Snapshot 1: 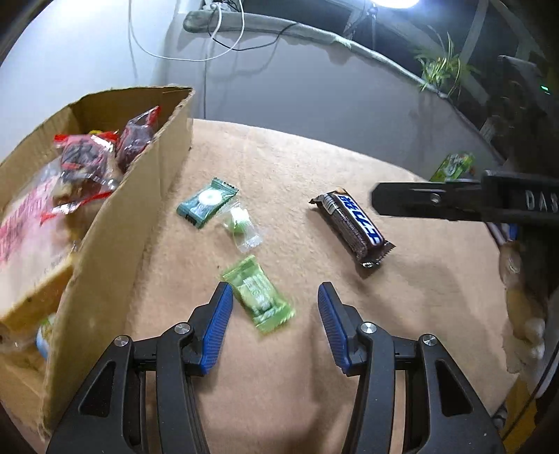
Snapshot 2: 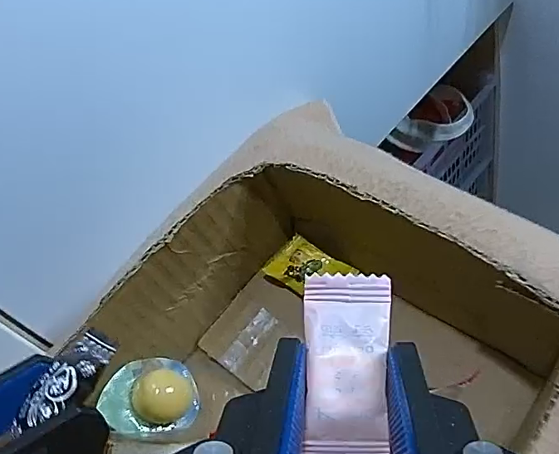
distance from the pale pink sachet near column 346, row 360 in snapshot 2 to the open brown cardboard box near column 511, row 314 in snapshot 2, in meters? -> 0.089 m
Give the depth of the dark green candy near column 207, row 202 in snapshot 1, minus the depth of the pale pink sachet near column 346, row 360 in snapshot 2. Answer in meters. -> 0.031 m
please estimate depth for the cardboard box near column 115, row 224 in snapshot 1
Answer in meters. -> 0.072 m
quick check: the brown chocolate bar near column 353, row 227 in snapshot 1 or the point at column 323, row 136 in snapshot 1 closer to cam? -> the brown chocolate bar near column 353, row 227 in snapshot 1
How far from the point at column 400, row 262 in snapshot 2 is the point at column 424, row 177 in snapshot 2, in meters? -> 0.086 m
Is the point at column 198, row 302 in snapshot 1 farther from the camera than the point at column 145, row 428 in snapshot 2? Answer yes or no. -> no
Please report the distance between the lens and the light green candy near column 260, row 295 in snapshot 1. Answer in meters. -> 0.122 m
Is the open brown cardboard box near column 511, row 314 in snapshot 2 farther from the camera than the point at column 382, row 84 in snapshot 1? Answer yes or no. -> no
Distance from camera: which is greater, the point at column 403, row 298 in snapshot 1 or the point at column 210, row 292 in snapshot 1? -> the point at column 403, row 298 in snapshot 1
